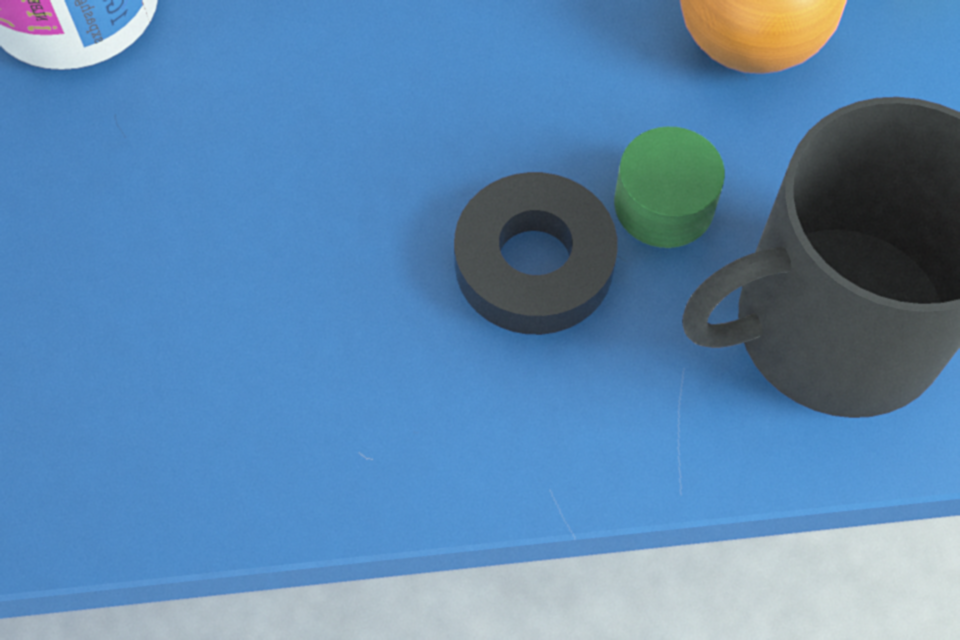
At what distance from the camera does the spot at pixel (x=590, y=248) appear, in metres? 0.597
I'm checking: the spot at pixel (x=422, y=261) further than 0.3 metres from the camera? Yep.
Compute the norm of the vector from the spot at pixel (x=221, y=136) to the spot at pixel (x=322, y=366). Answer in metres. 0.127
At what distance from the camera does the mug at (x=875, y=239) appear, in metres? 0.616
Could you estimate how far the spot at pixel (x=221, y=136) is from the camera, in metres? 0.643
Estimate depth: the cylinder at (x=668, y=186). Answer in metres. 0.598
Given the spot at pixel (x=794, y=351) and the spot at pixel (x=897, y=91), return the one closer to the camera. spot at pixel (x=794, y=351)
What's the length of the vector from the mug at (x=875, y=239) to the cylinder at (x=668, y=186), in metres? 0.098
